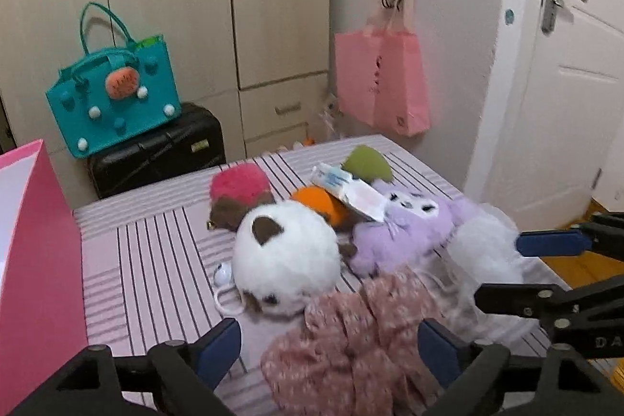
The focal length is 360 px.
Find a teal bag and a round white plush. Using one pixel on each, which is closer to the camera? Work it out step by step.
Teal bag: pixel (115, 95), depth ≈ 61.9 cm
Round white plush: pixel (296, 266), depth ≈ 20.5 cm
Comparison: 20.5 < 61.9
Closer to the camera: round white plush
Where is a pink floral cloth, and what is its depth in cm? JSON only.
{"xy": [352, 363], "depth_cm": 19.2}
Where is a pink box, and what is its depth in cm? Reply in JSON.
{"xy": [30, 242], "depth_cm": 15.6}
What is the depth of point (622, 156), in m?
1.11
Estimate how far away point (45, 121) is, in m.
0.68
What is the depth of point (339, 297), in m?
0.21
